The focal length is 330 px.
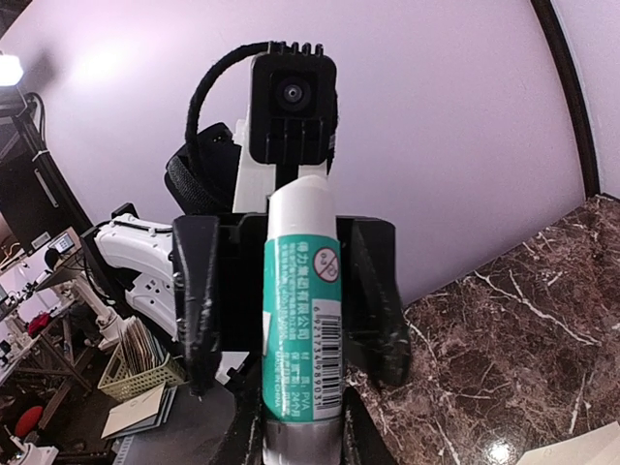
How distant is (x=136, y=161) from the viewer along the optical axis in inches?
21.28

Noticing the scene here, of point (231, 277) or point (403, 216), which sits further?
point (403, 216)

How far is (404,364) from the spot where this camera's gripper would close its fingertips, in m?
0.035

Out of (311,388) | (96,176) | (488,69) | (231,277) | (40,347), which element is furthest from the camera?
(40,347)

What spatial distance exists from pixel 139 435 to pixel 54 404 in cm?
265.8

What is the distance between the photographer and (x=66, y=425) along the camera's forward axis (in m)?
2.054

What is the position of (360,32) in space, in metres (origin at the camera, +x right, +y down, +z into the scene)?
(0.097, -0.326, 0.466)

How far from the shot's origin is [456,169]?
0.545 meters

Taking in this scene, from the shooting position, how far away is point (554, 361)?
324 millimetres

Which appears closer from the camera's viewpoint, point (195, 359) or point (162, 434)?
point (195, 359)

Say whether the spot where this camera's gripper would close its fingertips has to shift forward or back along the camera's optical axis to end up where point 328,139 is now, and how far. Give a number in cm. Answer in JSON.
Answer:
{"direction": "forward", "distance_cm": 5.4}

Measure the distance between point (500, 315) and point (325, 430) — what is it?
490 mm

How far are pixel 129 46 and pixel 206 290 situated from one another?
570 millimetres

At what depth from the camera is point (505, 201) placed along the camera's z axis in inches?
22.18

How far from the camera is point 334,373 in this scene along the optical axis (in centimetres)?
8.3

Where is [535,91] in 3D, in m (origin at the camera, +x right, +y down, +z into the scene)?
(0.454, -0.275, 0.493)

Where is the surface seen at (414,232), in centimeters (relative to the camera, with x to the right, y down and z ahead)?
(20.8, 0.0, 59.0)

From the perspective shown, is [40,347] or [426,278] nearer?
[426,278]

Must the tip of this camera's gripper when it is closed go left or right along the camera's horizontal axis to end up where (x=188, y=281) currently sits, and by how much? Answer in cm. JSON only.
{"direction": "left", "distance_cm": 3.7}

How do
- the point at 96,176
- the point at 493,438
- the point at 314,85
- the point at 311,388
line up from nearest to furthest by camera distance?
1. the point at 311,388
2. the point at 314,85
3. the point at 493,438
4. the point at 96,176

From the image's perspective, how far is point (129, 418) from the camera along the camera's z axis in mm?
639

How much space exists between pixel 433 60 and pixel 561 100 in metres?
0.308

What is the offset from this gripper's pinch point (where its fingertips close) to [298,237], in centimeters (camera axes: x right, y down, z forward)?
(-0.1, -5.1, -0.1)

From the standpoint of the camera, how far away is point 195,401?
63.5cm

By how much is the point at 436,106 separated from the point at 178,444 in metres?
0.790

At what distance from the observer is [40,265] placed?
2.751 m

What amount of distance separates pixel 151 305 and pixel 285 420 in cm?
41.8
